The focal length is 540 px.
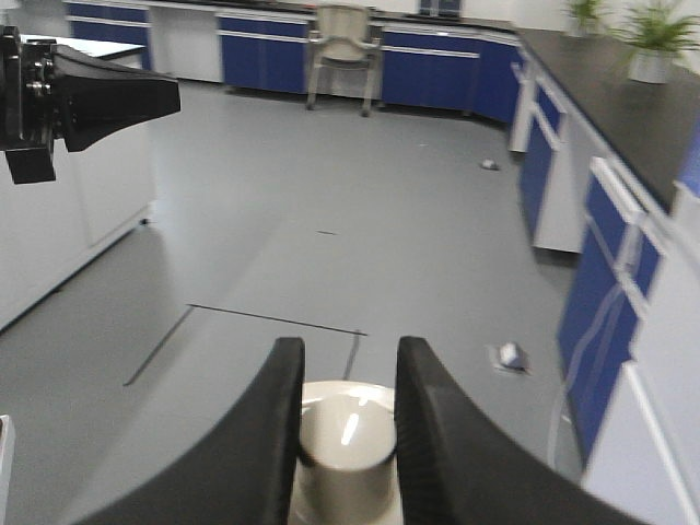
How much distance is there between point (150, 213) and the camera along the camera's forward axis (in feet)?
8.316

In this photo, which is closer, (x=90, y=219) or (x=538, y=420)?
(x=538, y=420)

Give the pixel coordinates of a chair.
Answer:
(345,33)

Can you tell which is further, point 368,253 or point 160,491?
point 368,253

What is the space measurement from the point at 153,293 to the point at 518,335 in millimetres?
1302

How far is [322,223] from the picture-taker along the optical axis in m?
2.564

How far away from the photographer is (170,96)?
1.144 feet

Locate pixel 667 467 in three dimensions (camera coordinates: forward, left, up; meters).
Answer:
(0.632, -0.363, -0.256)

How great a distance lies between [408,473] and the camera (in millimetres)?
102

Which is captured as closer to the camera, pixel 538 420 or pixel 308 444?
pixel 308 444

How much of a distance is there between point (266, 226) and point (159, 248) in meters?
0.487

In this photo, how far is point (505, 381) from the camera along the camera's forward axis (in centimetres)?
164.4

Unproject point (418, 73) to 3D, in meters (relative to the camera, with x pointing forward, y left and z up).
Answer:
(4.253, -0.500, 1.370)

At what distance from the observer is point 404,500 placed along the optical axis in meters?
0.106

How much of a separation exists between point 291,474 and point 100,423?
152.2cm

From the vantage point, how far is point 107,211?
211.2 centimetres

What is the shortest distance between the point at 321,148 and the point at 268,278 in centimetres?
167.0

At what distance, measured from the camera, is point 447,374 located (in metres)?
0.101
